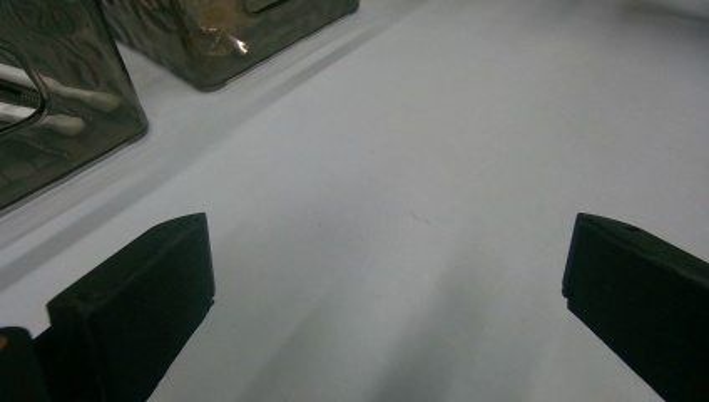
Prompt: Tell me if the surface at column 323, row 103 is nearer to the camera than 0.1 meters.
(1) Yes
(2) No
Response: 2

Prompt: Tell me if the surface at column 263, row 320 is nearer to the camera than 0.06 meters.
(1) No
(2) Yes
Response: 1

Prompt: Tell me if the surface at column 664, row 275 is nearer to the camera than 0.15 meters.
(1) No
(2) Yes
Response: 2

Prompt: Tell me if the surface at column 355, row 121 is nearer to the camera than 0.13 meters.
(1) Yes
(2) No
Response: 2

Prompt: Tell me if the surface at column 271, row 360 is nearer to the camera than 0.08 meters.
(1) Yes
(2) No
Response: 2

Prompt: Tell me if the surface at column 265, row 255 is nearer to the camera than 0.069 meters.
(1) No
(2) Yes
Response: 1

